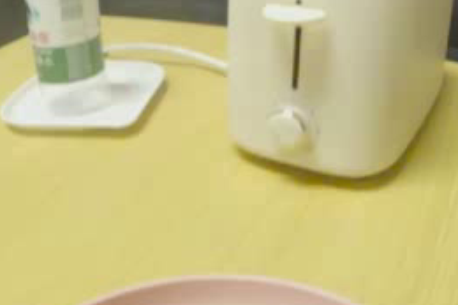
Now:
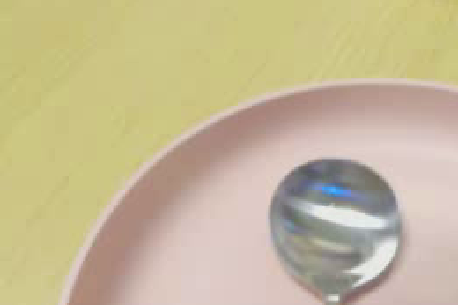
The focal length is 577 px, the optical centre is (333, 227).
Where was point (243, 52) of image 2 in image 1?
[124, 245]
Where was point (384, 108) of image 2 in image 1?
[216, 295]
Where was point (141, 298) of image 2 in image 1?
out of view
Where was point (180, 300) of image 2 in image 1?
out of view
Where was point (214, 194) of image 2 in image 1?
out of view
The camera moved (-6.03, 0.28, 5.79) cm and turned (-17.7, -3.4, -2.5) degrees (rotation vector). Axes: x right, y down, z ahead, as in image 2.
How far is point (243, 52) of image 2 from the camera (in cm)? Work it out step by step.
Match in image 1: (124, 245)
Lens distortion: too large to triangulate
Estimated depth ~ 26.7 cm
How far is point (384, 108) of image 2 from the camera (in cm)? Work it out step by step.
Match in image 1: (216, 295)
Lens distortion: too large to triangulate
Estimated depth ~ 21.9 cm
